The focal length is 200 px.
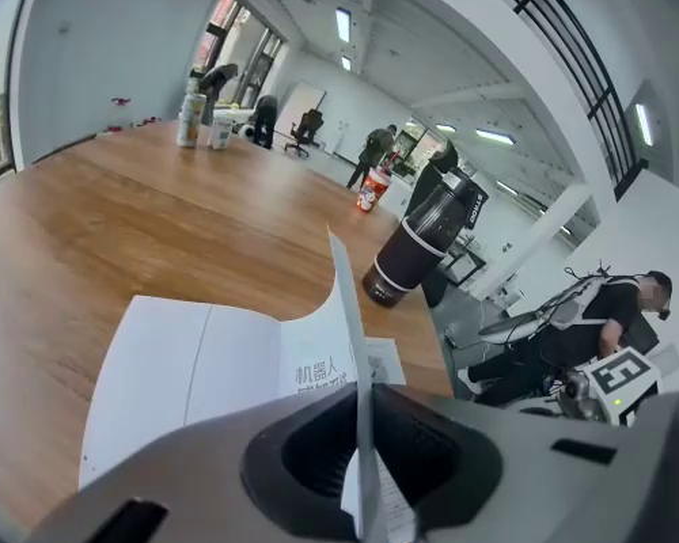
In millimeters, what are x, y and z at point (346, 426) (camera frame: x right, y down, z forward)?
(2, 76, 85)

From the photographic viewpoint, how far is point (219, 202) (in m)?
0.372

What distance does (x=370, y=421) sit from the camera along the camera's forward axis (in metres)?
0.093

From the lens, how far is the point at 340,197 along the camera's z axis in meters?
0.690

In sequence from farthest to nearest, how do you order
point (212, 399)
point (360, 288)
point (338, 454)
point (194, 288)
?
1. point (360, 288)
2. point (194, 288)
3. point (212, 399)
4. point (338, 454)

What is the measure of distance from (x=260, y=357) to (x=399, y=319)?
0.259 metres

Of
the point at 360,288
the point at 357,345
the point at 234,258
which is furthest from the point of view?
the point at 360,288

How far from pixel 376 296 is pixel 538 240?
3.243 metres

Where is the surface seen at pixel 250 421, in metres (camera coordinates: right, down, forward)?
(-0.035, 0.056, 0.064)

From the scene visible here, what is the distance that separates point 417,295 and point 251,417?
0.454 meters

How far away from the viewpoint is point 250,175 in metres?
0.513

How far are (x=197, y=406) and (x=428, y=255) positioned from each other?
328mm

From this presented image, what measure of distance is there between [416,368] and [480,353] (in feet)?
7.394

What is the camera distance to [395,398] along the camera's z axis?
8.4cm

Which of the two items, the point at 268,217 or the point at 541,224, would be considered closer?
the point at 268,217

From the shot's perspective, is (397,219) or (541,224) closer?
(397,219)

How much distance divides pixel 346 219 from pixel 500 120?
414.8 centimetres

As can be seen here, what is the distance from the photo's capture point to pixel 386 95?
4662 mm

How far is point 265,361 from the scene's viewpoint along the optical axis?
201 mm

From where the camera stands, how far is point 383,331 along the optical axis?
0.325 m

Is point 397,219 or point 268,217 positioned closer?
point 268,217

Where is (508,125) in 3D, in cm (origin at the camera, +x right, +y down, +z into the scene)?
(280.7, -258.5, 240.5)

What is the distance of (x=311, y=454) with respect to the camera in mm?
64
